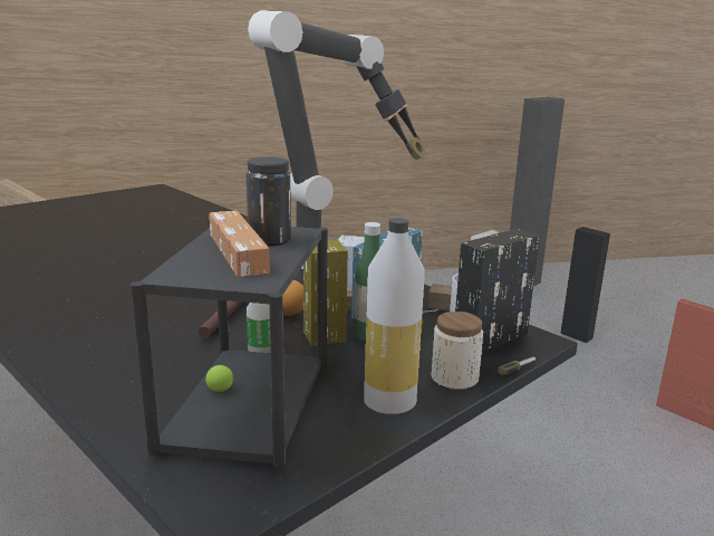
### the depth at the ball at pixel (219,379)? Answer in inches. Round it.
42

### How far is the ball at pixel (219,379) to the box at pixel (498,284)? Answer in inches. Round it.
21

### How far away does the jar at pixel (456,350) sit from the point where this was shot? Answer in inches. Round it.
43

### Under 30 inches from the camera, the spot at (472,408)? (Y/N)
N.

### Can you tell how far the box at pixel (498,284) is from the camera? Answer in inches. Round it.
48

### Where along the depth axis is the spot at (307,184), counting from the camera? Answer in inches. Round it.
62

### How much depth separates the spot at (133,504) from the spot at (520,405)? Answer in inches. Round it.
64

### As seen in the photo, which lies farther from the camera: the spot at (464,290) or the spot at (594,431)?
spot at (594,431)

